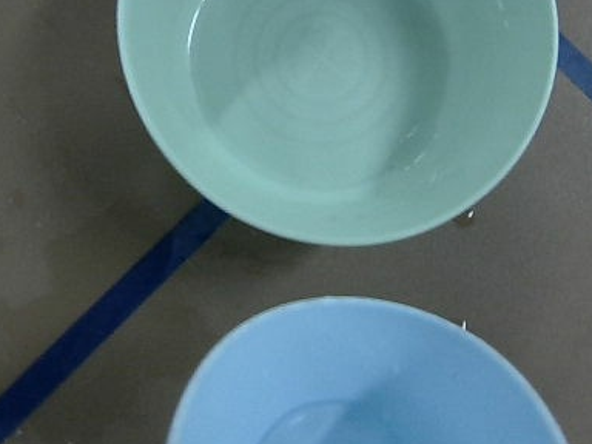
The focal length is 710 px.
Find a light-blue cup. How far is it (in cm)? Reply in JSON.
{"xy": [333, 400], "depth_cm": 17.7}
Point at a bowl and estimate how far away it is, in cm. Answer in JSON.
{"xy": [339, 16], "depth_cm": 23.2}
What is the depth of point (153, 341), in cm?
21.6
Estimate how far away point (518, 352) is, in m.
0.226
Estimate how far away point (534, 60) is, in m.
0.206
